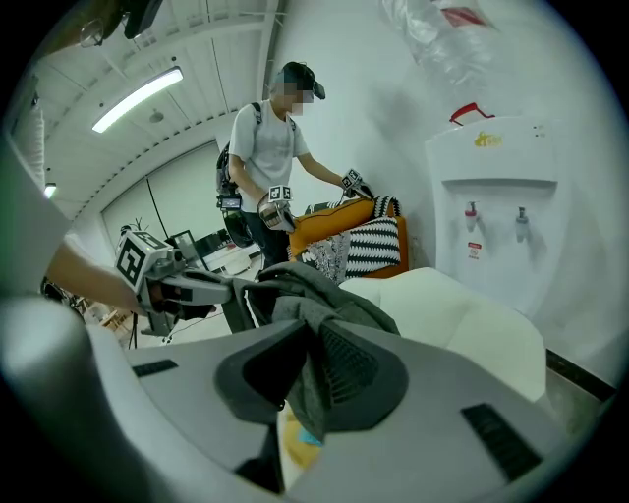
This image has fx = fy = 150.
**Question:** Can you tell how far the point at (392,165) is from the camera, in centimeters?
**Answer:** 70.0

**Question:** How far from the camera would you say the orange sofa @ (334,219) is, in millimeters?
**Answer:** 722

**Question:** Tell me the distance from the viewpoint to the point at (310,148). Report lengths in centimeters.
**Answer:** 145.0

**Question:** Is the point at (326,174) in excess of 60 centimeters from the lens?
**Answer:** Yes.

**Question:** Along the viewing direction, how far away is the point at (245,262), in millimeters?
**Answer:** 2384

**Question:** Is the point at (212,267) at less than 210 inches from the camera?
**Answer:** Yes.

